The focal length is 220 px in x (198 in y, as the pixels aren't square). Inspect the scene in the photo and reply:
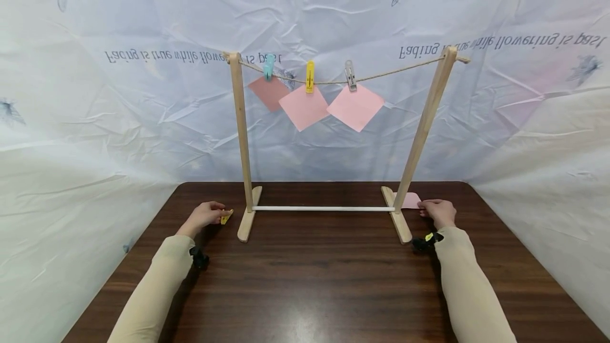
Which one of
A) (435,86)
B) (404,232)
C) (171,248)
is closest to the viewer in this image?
(435,86)

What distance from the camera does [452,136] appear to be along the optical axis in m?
0.615

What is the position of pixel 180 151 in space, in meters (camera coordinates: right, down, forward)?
(-0.373, -0.062, 0.664)

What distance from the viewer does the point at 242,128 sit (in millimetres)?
466

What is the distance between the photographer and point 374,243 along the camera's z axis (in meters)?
0.564

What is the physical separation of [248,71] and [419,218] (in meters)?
0.610

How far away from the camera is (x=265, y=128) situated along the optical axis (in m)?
0.580

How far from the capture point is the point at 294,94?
15.96 inches

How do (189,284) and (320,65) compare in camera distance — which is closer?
(320,65)

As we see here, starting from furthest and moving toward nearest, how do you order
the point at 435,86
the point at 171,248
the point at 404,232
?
the point at 404,232, the point at 171,248, the point at 435,86

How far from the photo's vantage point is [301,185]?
2.517ft

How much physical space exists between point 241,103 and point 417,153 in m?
0.382

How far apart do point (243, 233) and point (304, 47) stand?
0.507 metres

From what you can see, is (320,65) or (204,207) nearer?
(320,65)

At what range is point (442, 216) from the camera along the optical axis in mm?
535

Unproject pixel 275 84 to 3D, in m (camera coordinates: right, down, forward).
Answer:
(-0.055, -0.179, 0.416)

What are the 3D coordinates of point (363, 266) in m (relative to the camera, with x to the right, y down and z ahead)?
(0.139, 0.250, 0.512)

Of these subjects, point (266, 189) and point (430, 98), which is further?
point (266, 189)

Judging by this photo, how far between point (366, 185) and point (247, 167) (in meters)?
0.422

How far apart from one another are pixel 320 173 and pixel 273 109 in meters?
0.318

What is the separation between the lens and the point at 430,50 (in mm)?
437

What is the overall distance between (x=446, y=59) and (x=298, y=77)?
26.5cm

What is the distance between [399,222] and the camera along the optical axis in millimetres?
597
